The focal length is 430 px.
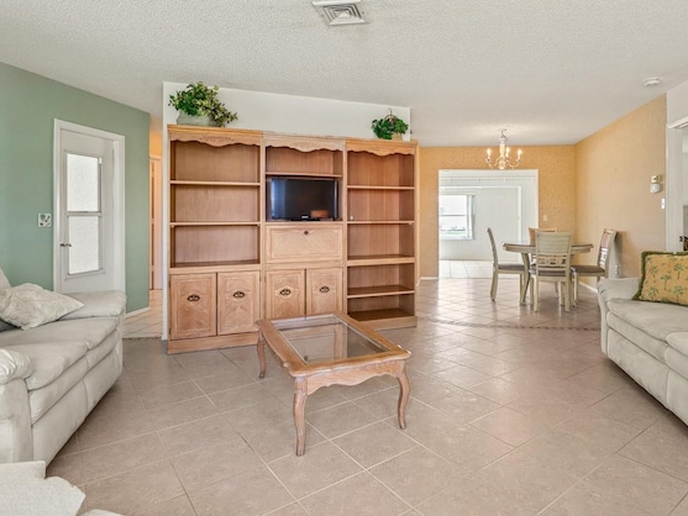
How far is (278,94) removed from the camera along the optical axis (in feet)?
14.6

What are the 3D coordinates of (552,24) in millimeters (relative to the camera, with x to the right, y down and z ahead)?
(1438, -1608, 2900)

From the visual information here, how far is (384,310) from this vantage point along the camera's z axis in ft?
16.1

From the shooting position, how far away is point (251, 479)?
6.26 feet

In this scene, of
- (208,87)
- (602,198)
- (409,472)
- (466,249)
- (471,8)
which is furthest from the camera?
(466,249)

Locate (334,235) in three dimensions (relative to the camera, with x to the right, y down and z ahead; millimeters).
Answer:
(-95, -229, 4320)

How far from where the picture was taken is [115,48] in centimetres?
341

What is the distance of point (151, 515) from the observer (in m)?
1.68

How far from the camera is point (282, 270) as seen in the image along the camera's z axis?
4.11 meters

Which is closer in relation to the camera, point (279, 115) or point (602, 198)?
point (279, 115)

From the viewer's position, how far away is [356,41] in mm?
3248

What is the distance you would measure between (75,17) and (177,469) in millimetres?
2892

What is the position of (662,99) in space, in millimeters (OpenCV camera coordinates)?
(3480, -1731, 4527)

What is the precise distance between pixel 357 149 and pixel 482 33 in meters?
1.69

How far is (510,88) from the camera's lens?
14.1 feet

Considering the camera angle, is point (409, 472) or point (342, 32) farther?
point (342, 32)

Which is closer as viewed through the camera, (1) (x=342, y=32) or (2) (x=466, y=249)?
(1) (x=342, y=32)

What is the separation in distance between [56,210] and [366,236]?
314 centimetres

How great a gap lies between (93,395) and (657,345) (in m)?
3.37

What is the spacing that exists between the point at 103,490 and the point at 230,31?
9.53ft

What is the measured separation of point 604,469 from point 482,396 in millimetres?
908

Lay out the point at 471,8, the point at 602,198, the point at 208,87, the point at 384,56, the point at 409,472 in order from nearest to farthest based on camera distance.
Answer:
the point at 409,472, the point at 471,8, the point at 384,56, the point at 208,87, the point at 602,198

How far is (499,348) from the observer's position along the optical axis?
3.77 meters
